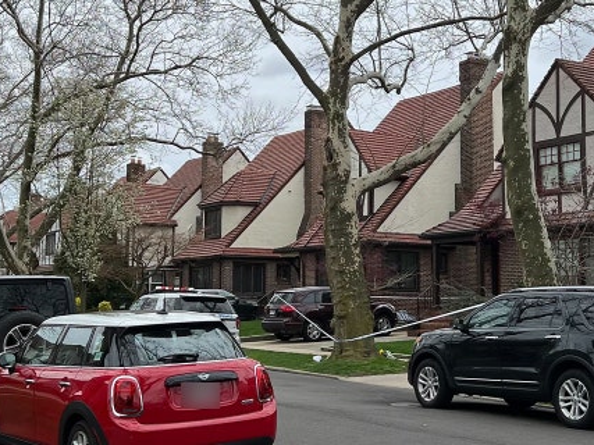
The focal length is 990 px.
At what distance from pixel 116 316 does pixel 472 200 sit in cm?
2689

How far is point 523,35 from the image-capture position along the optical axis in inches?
716

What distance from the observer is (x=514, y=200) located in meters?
17.6

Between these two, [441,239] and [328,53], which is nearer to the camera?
[328,53]

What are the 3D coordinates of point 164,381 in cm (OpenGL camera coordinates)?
(-110, -133, -831)

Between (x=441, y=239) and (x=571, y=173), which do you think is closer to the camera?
(x=571, y=173)

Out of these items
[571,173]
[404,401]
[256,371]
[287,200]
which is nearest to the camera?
[256,371]

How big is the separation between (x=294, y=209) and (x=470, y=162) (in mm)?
10947

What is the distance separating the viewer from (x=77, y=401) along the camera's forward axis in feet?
28.1

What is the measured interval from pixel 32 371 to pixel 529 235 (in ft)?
34.0

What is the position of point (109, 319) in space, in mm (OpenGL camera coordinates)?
(-1691, -872, -9021)

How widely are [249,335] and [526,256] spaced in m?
17.5

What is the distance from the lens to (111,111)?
30.2m

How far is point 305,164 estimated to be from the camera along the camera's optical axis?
45684 mm

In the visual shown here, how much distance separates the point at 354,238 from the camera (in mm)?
21887

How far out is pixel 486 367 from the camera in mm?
13322

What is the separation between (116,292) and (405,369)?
1134 inches

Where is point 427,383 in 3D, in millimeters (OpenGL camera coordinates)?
(1916, -2356, -14461)

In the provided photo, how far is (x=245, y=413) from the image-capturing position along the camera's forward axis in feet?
28.3

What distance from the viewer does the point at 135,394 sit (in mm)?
8207

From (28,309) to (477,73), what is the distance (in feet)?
86.6

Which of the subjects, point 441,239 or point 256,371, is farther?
point 441,239

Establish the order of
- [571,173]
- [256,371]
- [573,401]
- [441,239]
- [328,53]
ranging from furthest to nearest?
[441,239] → [571,173] → [328,53] → [573,401] → [256,371]
